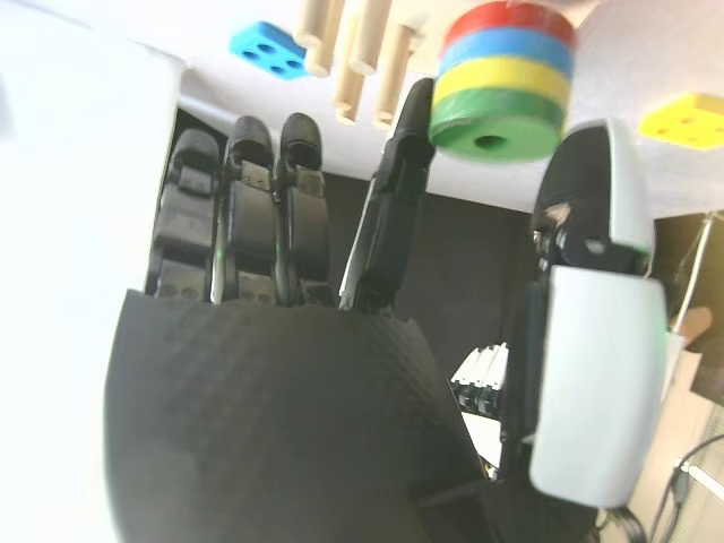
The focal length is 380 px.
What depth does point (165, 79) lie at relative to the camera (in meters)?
0.292

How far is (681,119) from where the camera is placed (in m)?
0.199

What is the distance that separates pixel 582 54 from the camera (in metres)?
0.173

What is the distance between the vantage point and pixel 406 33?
156mm

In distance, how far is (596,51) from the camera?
16.8 centimetres

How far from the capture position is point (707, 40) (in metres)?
0.143

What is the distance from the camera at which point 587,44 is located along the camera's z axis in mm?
164

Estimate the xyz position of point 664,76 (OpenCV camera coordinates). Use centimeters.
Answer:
(13.9, -10.6, 17.4)

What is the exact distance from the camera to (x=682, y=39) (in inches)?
5.73

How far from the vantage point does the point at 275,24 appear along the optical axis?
7.97 inches
